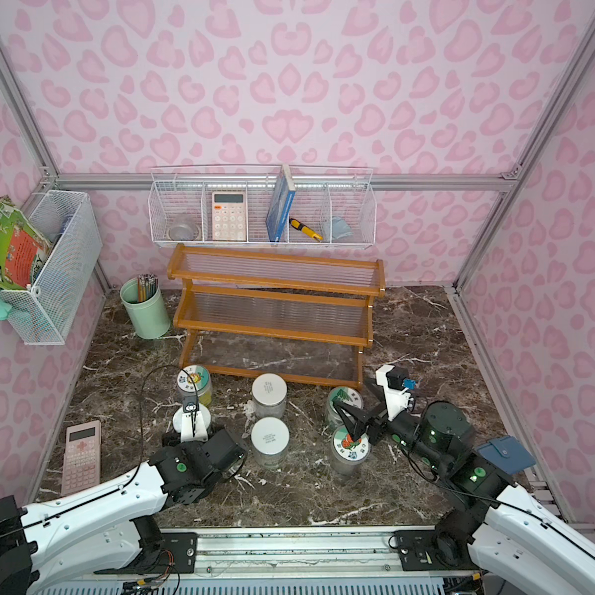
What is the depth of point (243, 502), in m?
0.814
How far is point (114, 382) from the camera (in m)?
1.014
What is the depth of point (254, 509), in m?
0.805
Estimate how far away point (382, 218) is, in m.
1.087
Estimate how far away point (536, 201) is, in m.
0.937
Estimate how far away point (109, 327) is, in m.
1.139
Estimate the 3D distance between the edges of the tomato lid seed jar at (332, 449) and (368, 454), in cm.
7.8
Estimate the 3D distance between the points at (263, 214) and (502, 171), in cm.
63.5
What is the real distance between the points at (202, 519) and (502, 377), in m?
0.891
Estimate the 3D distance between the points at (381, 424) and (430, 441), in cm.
8.4
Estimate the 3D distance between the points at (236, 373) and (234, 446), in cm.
37.9
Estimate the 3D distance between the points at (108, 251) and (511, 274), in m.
1.188
